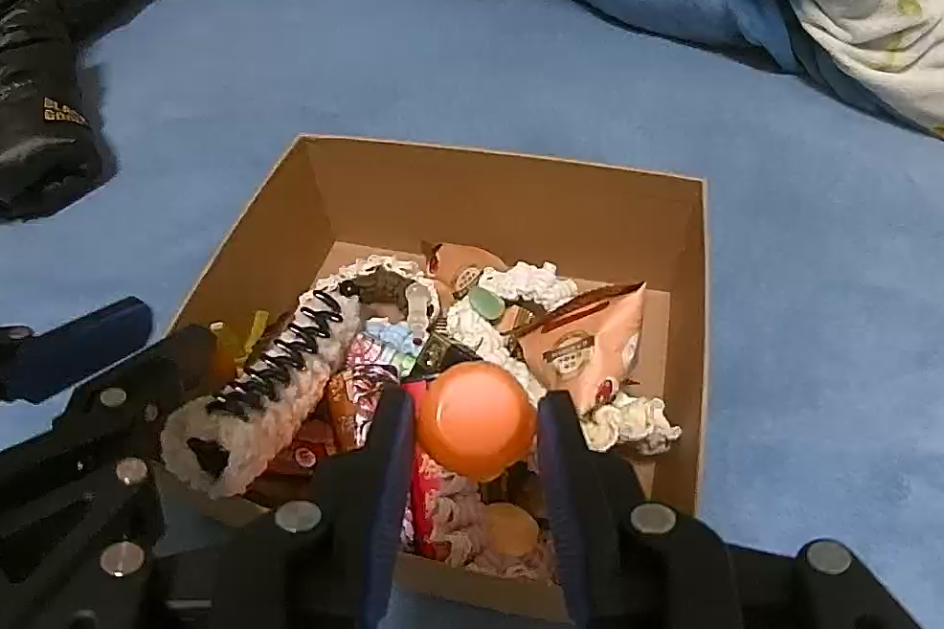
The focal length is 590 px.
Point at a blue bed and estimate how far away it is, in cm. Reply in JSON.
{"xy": [867, 354], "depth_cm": 26.2}
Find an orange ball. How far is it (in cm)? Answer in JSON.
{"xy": [475, 418], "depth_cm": 11.8}
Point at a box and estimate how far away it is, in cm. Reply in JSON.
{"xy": [513, 182], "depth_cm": 27.0}
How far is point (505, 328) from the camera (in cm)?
24.1
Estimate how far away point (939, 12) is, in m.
0.32
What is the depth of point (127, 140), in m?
0.43
